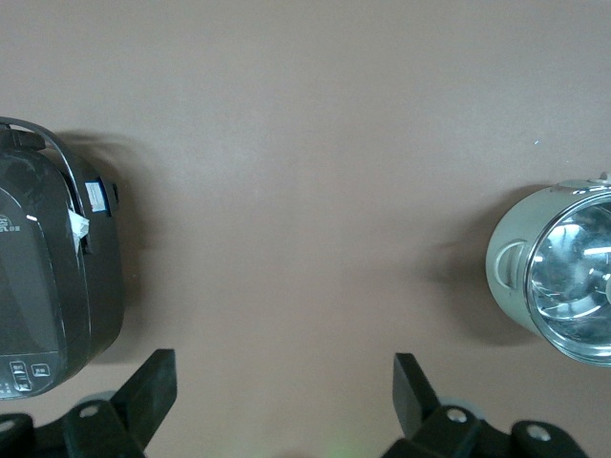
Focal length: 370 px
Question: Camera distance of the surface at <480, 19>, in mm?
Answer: 583 mm

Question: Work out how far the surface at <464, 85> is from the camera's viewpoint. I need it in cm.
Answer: 59.8 cm

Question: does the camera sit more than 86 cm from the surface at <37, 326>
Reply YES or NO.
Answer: NO

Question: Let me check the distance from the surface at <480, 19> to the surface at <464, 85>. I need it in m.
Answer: 0.102 m

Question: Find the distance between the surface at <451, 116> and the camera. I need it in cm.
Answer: 60.6 cm

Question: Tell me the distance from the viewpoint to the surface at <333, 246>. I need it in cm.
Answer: 64.2 cm

